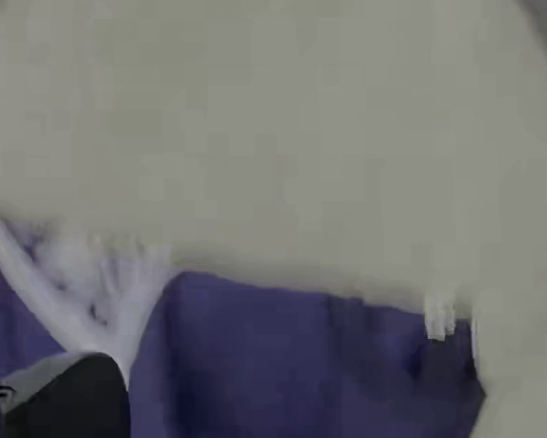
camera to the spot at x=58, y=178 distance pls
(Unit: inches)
I'd estimate 13.9 in.
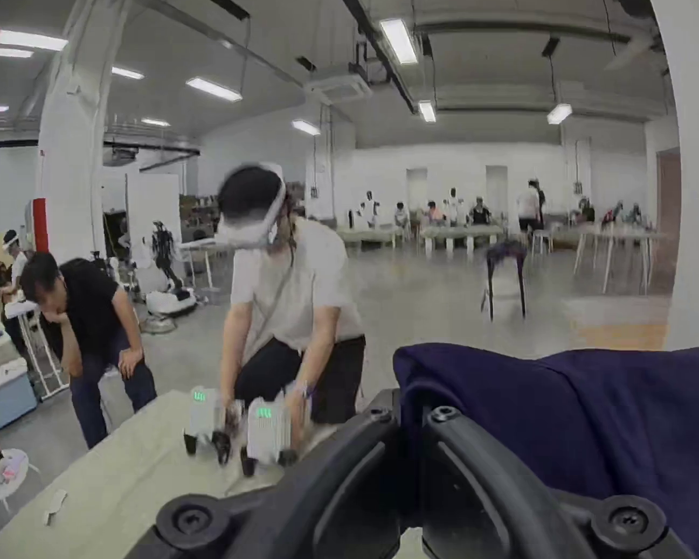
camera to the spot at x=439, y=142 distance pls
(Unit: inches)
I'd estimate 300.9 in.
